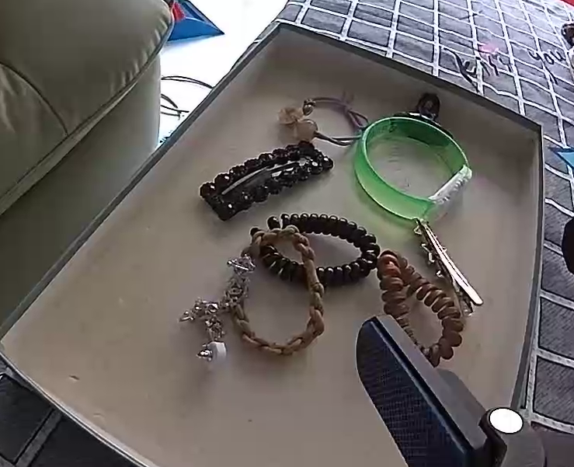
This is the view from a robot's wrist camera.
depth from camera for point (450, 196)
27.5 centimeters
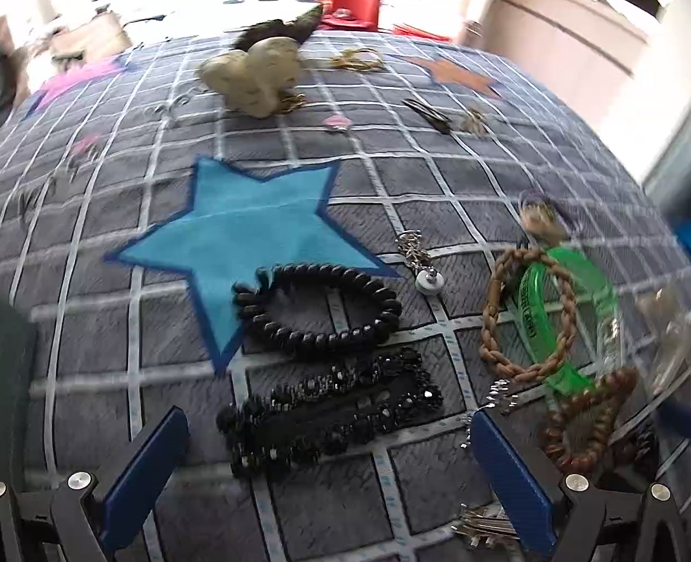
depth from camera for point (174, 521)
8.4 centimeters
